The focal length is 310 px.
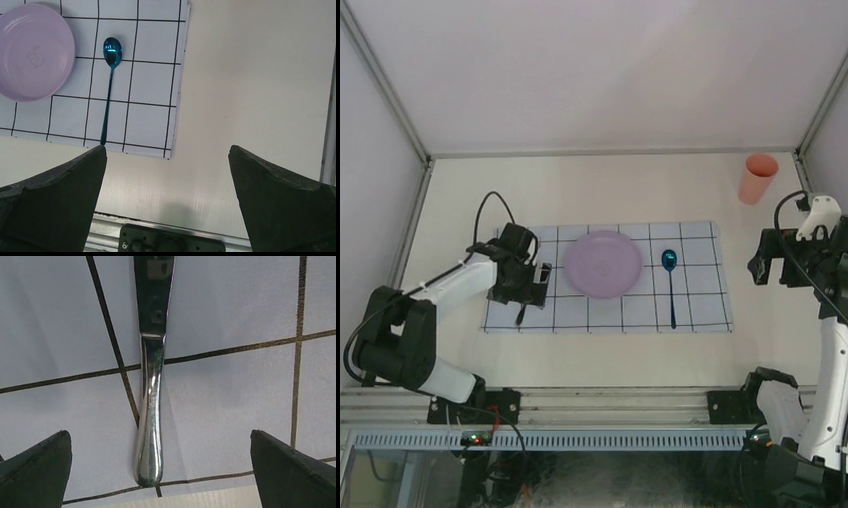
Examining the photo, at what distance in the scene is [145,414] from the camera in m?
0.163

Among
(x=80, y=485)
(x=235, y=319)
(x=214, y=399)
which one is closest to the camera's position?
(x=235, y=319)

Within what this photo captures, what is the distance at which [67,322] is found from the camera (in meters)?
0.137

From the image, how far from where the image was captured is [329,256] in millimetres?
127

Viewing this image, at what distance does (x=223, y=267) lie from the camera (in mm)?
128

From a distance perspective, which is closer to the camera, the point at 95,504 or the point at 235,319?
the point at 235,319

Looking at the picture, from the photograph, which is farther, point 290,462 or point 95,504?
point 95,504

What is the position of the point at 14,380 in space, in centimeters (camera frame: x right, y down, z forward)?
(-7.5, -0.1, 15.1)

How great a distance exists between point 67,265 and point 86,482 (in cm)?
12.6

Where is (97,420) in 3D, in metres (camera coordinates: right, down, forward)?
(-0.037, 0.020, 0.165)

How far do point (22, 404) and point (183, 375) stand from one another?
8.3 centimetres

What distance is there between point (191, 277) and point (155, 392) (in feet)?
0.188

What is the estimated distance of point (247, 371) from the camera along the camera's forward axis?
15.2cm

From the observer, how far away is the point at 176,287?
131 mm

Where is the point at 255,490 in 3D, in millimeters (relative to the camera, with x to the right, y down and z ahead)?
(56, 70, 199)

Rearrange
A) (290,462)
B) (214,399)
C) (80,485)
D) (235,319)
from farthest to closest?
(80,485) → (214,399) → (235,319) → (290,462)

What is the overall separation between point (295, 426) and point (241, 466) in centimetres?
4.0

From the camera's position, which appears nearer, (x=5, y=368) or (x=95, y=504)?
(x=5, y=368)

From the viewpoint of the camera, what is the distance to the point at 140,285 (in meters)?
0.129

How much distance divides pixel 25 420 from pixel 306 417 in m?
0.150

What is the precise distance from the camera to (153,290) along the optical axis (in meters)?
0.129

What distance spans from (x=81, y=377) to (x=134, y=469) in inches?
2.59

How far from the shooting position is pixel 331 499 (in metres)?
0.077
